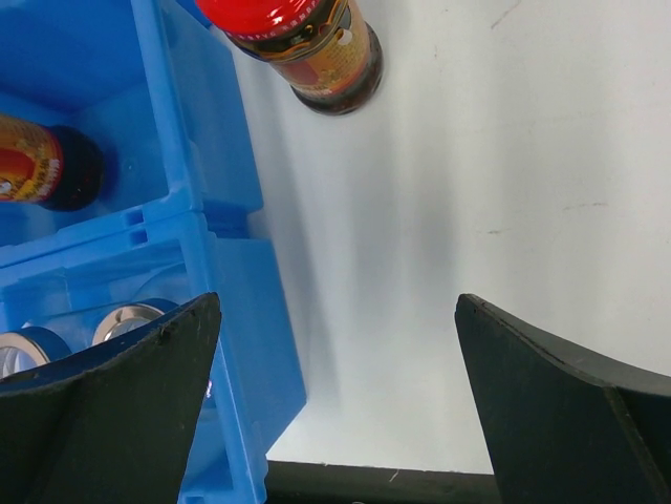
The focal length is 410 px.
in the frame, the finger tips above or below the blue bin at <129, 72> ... below
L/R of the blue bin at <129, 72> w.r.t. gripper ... left
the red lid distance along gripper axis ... 10 centimeters
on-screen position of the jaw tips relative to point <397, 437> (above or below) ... above
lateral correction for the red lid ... left by 3 centimeters
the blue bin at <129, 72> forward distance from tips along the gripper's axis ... 23 centimeters
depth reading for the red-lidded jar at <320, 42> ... 19 centimeters
